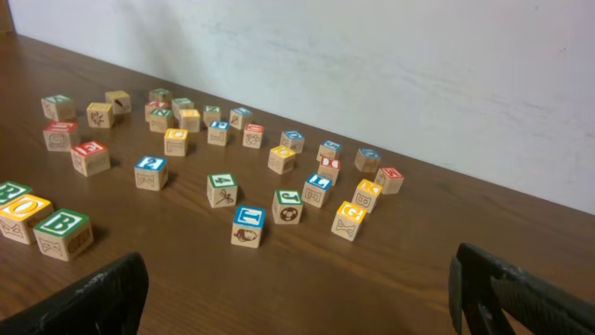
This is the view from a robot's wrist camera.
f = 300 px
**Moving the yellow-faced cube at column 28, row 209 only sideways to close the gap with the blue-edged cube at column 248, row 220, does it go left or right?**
Right

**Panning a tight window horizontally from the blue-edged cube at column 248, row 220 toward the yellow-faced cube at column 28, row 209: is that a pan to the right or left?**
Left

